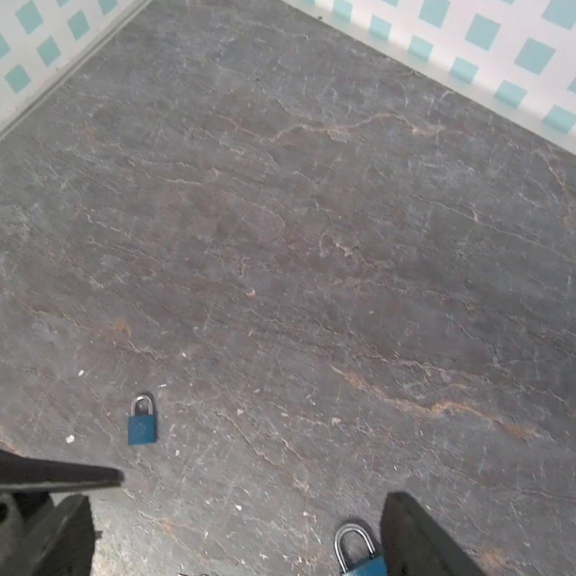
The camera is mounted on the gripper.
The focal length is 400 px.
- If the robot was trying to centre the dark padlock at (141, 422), did its aim overshoot to the left?
1. yes
2. no
- 2.
- Holding the dark padlock still, which way must the gripper be shifted, right or left as the camera sees it, to end up at the dark padlock?
1. left
2. right
- 1.
